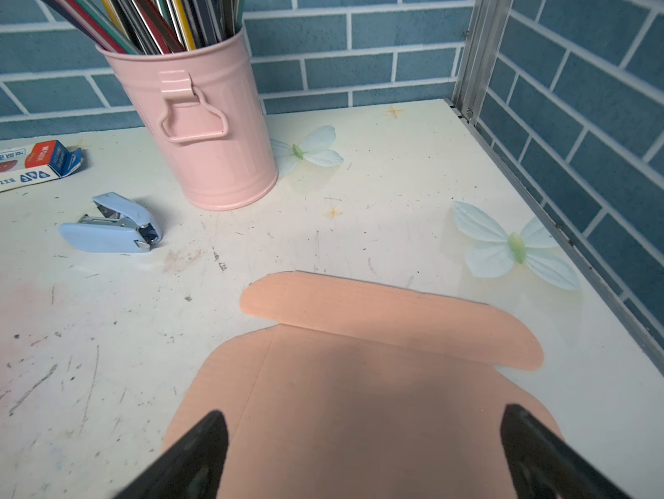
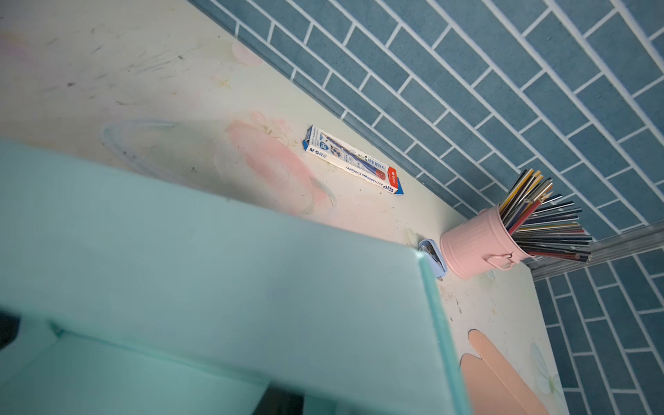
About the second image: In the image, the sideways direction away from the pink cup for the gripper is left.
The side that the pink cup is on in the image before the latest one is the left.
